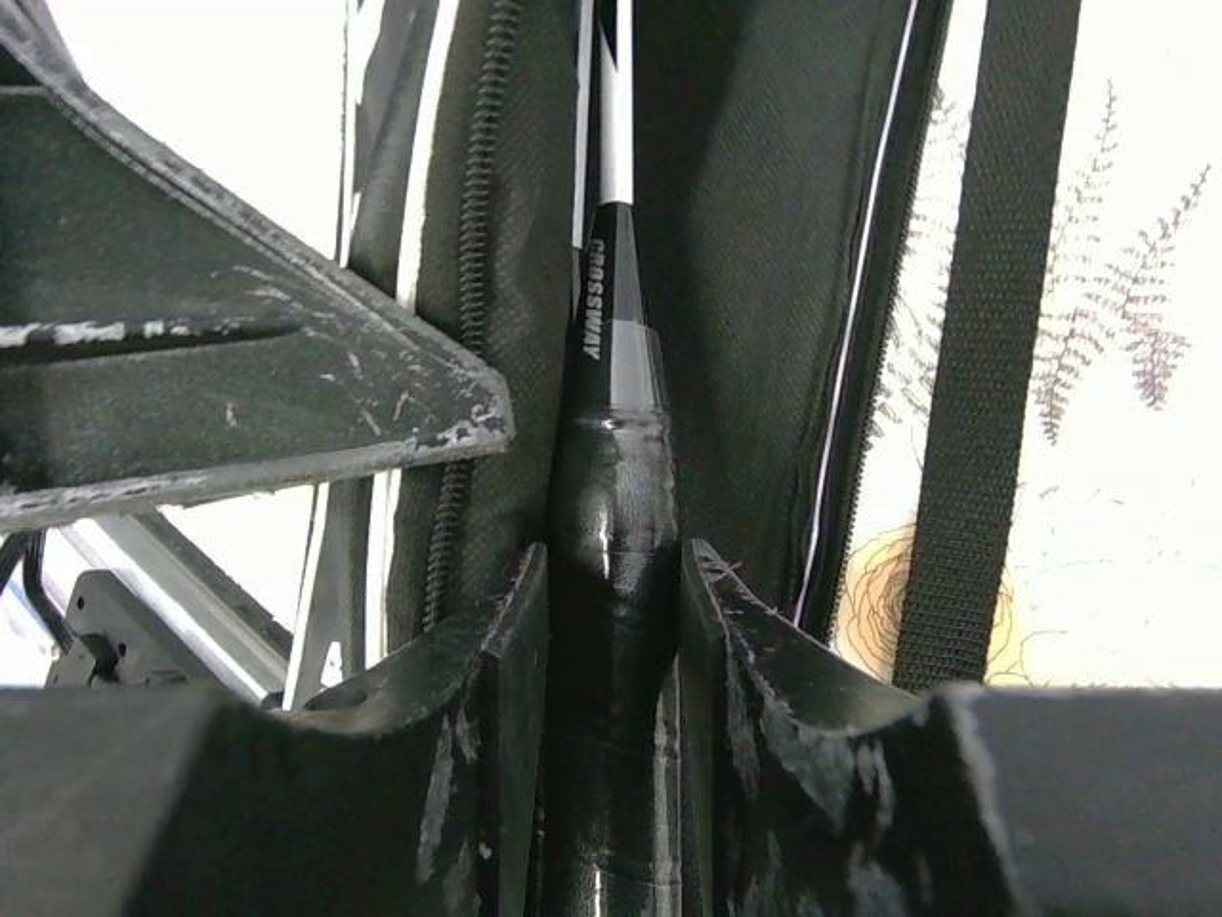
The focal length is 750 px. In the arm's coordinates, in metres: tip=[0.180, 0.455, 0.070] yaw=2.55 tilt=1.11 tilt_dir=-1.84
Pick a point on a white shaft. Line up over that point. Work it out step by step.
White shaft: pixel (617, 65)
Going straight down, the gripper lands at: (609, 564)
Offset right in the picture ≈ 0.012 m
Offset up in the picture ≈ 0.096 m
Picture right, in the arm's axes = (cos(yaw), sin(yaw)) = (cos(2.55), sin(2.55)) = (-0.830, 0.558)
Picture up, in the arm's axes = (-sin(yaw), cos(yaw)) = (-0.558, -0.830)
Move = offset right × picture right + offset up × picture up = 0.012 × (-0.830, 0.558) + 0.096 × (-0.558, -0.830) = (-0.064, -0.073) m
New position = tip + move = (0.180, 0.455) + (-0.064, -0.073) = (0.116, 0.382) m
Distance to move = √((-0.064)² + (-0.073)²) = 0.097 m
Lined up before the move (within 0.02 m)? 0.097 ≥ 0.02, so no
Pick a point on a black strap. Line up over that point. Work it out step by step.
Black strap: pixel (1028, 46)
Going straight down, the gripper lands at: (609, 564)
Offset right in the picture ≈ 0.080 m
Offset up in the picture ≈ 0.113 m
Picture right, in the arm's axes = (cos(yaw), sin(yaw)) = (cos(2.55), sin(2.55)) = (-0.830, 0.558)
Picture up, in the arm's axes = (-sin(yaw), cos(yaw)) = (-0.558, -0.830)
Move = offset right × picture right + offset up × picture up = 0.080 × (-0.830, 0.558) + 0.113 × (-0.558, -0.830) = (-0.129, -0.049) m
New position = tip + move = (0.180, 0.455) + (-0.129, -0.049) = (0.051, 0.406) m
Distance to move = √((-0.129)² + (-0.049)²) = 0.138 m
Lined up before the move (within 0.02 m)? 0.138 ≥ 0.02, so no
